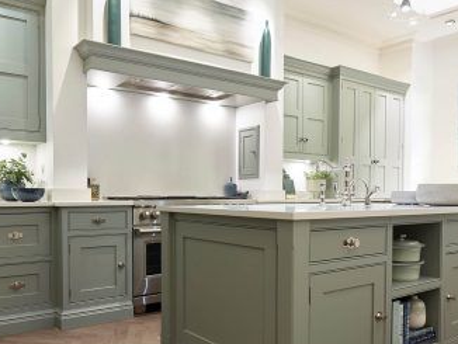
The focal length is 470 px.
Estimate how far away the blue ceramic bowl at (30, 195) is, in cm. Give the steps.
Endpoints: (12, 192), (44, 192)
Physical size ~ 23.6 cm
Size in pixels = 44 - 12 = 32 px
Depth = focal length * physical size / size in pixels = 470 * 23.6 / 32 = 346.6 cm
